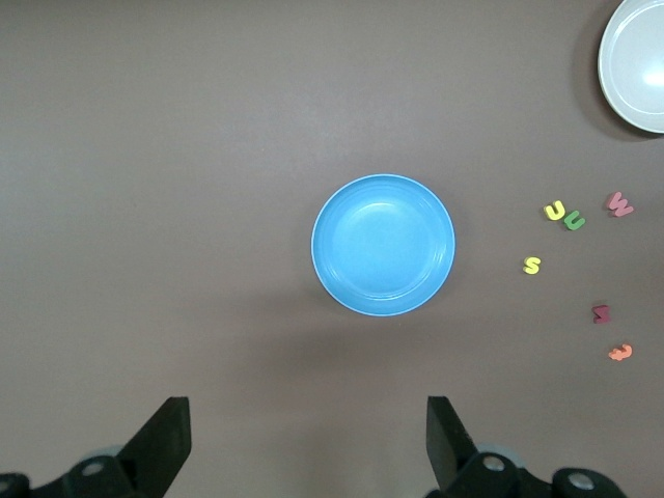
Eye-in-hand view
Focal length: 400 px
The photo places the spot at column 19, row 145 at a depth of 22.1in.
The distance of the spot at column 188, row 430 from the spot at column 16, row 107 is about 24.4in.
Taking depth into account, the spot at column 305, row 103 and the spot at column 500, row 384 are 19.7in apart.
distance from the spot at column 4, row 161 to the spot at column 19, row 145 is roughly 1.2in
